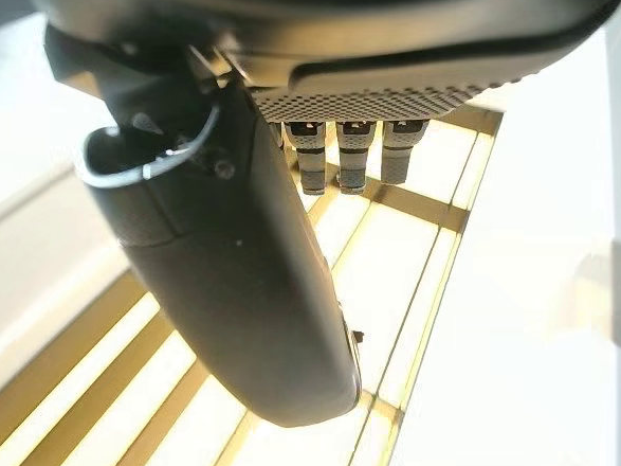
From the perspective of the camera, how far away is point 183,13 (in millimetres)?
42

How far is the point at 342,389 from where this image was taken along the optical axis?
0.09 metres

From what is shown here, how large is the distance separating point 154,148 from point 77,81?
0.01 m

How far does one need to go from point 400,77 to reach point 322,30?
22mm

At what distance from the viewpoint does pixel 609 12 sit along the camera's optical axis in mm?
45

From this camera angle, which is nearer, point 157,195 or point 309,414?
point 157,195

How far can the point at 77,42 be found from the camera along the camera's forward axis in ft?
0.15

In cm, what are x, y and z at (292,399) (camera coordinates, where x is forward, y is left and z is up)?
(8.6, 0.5, -4.5)

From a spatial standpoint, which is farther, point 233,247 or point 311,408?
point 311,408

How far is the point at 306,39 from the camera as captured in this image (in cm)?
4.7

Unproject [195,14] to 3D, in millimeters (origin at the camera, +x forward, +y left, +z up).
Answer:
(42, 15, 28)

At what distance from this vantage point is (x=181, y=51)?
0.153 feet

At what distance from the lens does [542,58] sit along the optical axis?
0.05m

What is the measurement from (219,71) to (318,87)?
0.02m

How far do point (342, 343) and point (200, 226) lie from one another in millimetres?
52

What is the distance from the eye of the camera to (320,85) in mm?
62

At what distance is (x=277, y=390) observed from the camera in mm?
82

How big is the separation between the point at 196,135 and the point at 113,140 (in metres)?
0.01

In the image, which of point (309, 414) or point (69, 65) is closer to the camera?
point (69, 65)

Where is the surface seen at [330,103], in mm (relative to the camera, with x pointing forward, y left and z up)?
(74, -5, 30)

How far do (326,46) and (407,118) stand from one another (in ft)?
0.15
